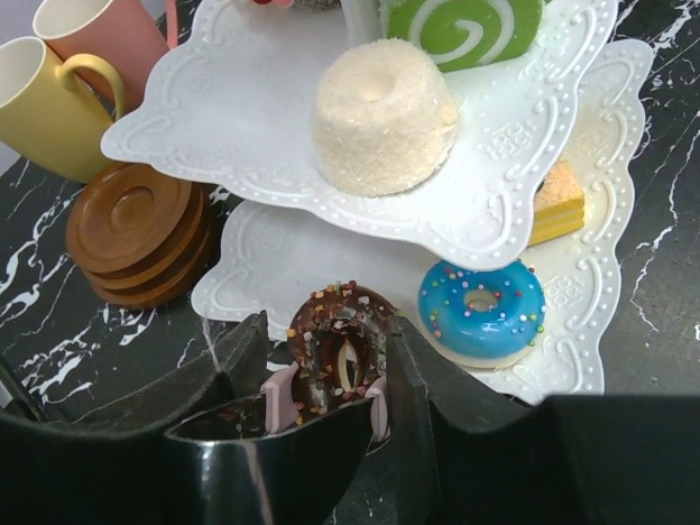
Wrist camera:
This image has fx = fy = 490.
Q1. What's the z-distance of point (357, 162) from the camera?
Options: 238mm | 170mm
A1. 170mm

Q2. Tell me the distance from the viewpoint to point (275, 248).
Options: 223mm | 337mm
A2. 337mm

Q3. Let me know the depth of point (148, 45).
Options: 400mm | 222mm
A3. 400mm

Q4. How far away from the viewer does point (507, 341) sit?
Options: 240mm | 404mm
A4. 240mm

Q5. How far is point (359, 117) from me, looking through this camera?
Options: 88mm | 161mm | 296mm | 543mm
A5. 161mm

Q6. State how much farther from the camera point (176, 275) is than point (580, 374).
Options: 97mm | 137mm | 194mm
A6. 97mm

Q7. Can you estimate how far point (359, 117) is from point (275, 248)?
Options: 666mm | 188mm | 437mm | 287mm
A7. 188mm

